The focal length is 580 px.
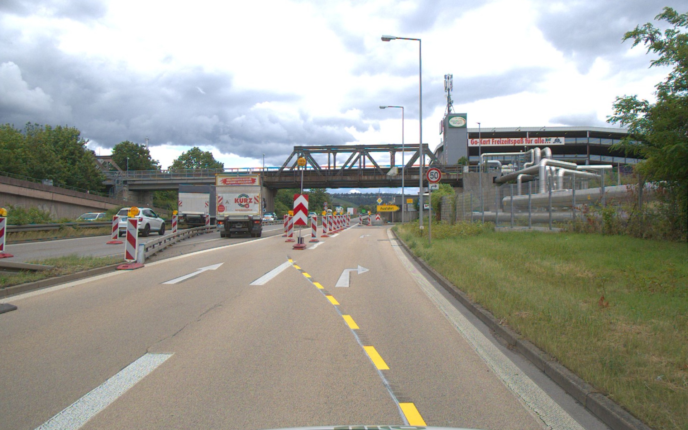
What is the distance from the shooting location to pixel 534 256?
16.5 metres

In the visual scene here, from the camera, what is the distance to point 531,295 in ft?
29.5

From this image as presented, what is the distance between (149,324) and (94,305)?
82.3 inches

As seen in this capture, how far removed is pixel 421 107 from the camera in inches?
1345

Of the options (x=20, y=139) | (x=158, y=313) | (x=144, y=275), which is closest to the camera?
(x=158, y=313)

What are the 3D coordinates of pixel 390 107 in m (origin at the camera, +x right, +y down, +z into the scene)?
(3.98, -9.68, 56.41)

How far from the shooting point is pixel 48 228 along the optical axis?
30286mm

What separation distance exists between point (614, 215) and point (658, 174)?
3866mm

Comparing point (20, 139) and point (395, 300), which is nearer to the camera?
point (395, 300)

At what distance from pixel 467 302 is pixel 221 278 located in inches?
239

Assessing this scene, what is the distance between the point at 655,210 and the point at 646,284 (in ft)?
33.0

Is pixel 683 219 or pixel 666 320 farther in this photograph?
pixel 683 219

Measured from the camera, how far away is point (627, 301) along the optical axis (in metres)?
8.04

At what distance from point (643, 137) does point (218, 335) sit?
15.1m

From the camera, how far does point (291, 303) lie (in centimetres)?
977

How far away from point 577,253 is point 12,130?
264 feet

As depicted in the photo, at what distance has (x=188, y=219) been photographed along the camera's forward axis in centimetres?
4613

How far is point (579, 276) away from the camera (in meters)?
12.4

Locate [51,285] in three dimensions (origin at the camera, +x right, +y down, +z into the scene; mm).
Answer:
(-6006, 1426, 11633)

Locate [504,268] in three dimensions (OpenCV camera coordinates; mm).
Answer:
(3584, 1254, 13408)

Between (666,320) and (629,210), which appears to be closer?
(666,320)

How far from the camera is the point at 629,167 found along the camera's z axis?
19.7 m

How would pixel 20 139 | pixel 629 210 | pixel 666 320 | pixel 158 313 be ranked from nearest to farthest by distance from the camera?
pixel 666 320 < pixel 158 313 < pixel 629 210 < pixel 20 139
